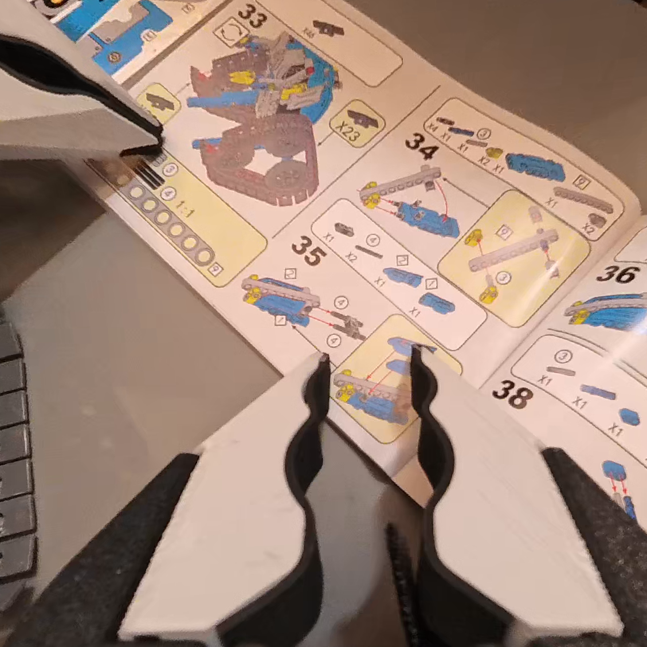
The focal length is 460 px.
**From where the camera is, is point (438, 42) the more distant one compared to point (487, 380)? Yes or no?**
Yes.

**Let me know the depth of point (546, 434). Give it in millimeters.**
124

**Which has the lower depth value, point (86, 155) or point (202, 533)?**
point (202, 533)

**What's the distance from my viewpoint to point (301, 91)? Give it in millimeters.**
204

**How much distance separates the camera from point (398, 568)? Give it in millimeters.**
126

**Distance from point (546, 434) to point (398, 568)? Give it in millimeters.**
60

